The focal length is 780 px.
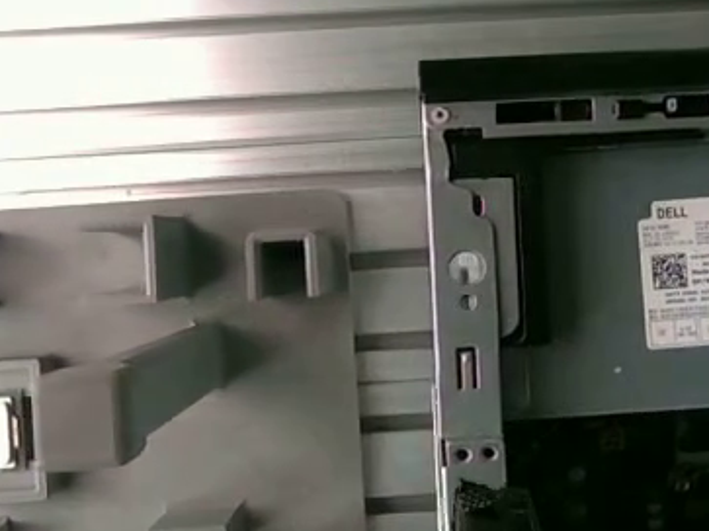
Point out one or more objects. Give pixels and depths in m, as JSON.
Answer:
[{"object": "grey holder tray", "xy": [122, 250], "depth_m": 0.387}]

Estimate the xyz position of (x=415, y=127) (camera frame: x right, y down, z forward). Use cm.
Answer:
(3.0, -6.8, 37.6)

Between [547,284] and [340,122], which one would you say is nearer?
[547,284]

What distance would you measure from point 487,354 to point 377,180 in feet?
0.616

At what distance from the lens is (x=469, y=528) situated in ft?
0.463

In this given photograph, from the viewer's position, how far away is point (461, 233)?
205 mm

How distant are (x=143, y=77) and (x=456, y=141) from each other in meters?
0.231

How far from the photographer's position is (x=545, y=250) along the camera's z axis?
21.4cm

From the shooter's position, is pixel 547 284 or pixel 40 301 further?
pixel 40 301

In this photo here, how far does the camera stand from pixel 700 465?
34.5 cm

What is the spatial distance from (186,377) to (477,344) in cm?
16.1

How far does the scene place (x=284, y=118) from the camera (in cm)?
38.3

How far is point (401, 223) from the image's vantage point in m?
0.378

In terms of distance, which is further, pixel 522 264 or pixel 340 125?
pixel 340 125

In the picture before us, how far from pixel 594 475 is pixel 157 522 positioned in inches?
7.96

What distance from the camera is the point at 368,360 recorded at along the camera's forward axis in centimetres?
38.3

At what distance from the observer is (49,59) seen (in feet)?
1.291

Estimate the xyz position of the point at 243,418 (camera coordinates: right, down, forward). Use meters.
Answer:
(-0.052, 0.073, 0.384)
